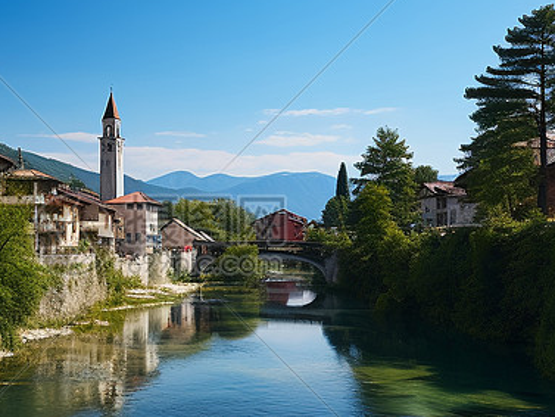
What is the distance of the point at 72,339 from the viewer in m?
37.3

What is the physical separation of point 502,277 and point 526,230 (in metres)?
3.63

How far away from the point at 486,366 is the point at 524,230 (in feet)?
31.3

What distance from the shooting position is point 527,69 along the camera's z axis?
44.8 metres

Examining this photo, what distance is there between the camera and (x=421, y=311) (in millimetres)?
52641

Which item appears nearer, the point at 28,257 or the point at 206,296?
the point at 28,257

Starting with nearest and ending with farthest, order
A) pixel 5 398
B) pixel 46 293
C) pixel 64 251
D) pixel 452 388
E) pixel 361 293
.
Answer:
pixel 5 398
pixel 452 388
pixel 46 293
pixel 64 251
pixel 361 293

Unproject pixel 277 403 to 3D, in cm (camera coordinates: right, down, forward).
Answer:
(-10, 775, 2444)

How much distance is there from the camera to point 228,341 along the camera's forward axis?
41.4 m

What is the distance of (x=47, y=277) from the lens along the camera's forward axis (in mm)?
36011

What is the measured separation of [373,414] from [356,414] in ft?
1.86

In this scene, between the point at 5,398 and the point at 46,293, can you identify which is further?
the point at 46,293

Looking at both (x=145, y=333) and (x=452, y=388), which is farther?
(x=145, y=333)

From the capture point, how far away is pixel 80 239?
63.1 metres

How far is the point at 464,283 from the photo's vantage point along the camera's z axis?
147 feet

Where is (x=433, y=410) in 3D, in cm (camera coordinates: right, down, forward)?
(555, 749, 2381)

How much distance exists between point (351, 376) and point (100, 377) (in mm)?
11907

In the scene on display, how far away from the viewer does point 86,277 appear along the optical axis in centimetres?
4795

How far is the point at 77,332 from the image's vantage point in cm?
4015

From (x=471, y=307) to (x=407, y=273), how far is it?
15076 mm

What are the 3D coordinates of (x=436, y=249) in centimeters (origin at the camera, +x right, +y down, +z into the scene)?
(1215, 342, 5201)

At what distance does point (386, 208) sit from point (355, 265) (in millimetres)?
8409

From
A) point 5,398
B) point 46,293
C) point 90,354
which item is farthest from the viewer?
point 46,293
